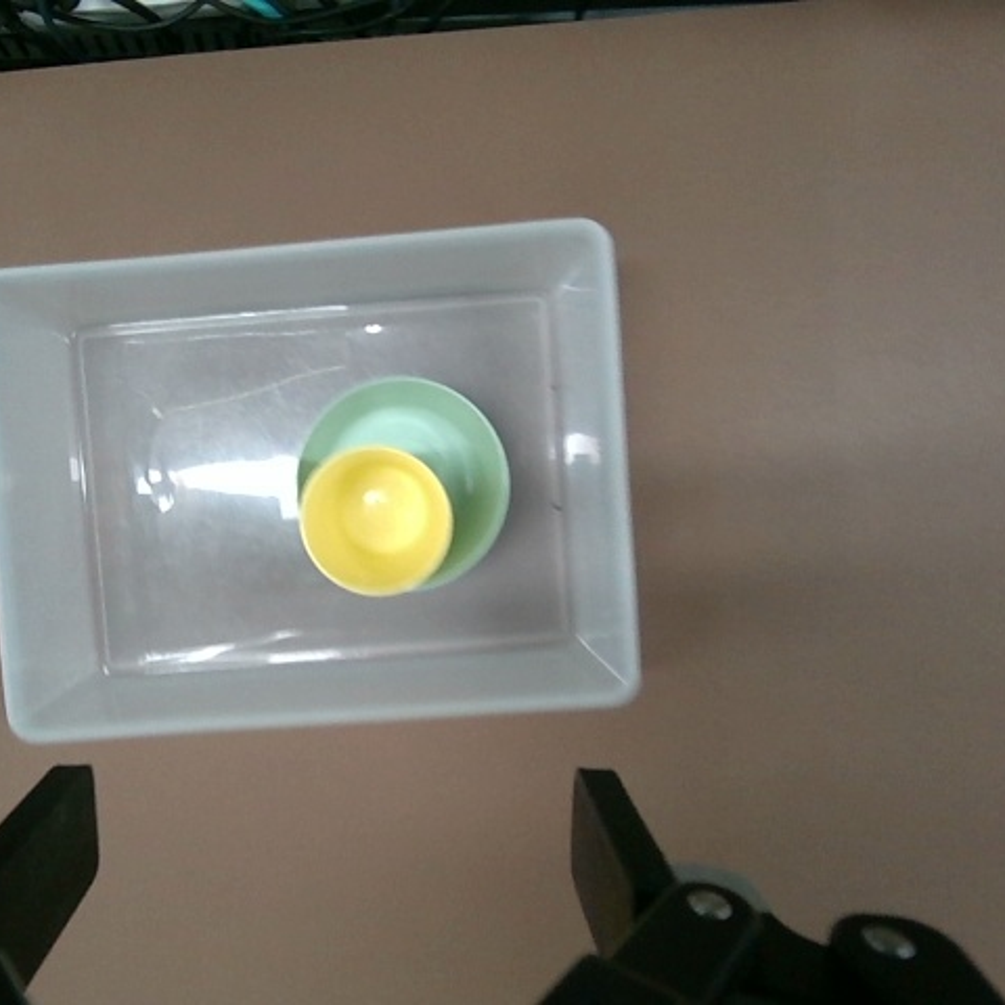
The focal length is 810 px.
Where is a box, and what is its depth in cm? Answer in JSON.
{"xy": [26, 505], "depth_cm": 44.3}
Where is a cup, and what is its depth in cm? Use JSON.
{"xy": [373, 522], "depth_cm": 41.3}
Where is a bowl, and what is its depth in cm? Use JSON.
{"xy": [478, 459], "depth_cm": 47.2}
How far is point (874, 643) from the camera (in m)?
0.497
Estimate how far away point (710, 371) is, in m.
0.495
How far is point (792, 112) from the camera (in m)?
0.490
